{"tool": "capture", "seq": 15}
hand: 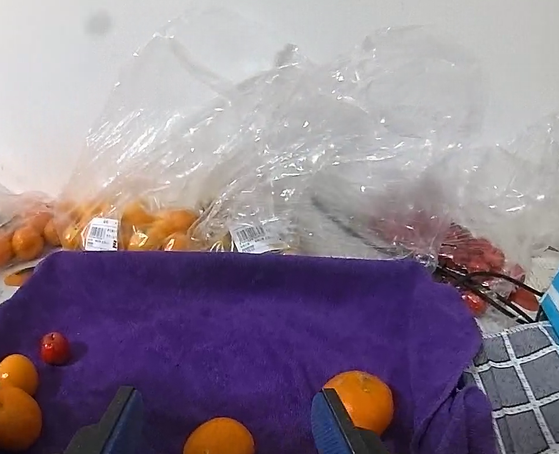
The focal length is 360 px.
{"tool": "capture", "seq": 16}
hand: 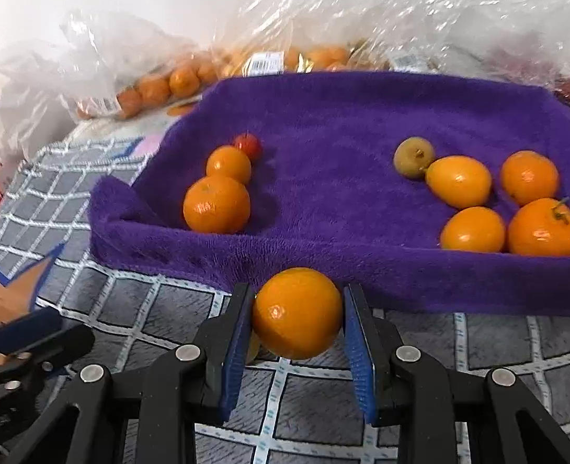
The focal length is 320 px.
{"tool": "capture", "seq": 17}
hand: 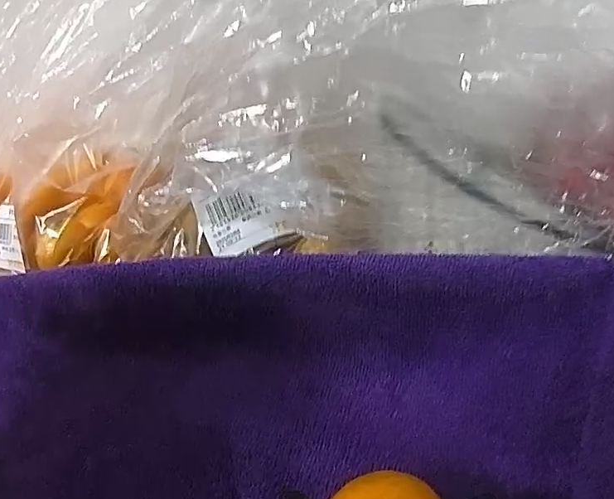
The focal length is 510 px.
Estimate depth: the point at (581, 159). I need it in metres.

Approx. 0.14 meters.

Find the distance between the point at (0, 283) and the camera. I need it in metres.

Approx. 0.21 meters.

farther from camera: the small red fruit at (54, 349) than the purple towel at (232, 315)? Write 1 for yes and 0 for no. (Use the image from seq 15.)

0

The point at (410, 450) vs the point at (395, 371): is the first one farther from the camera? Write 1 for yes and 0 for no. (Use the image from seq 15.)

0

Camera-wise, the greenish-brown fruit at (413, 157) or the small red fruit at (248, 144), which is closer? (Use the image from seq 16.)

The greenish-brown fruit.

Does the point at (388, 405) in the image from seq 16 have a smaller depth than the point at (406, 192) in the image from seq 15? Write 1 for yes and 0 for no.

1

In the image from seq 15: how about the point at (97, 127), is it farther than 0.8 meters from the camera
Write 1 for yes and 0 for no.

0

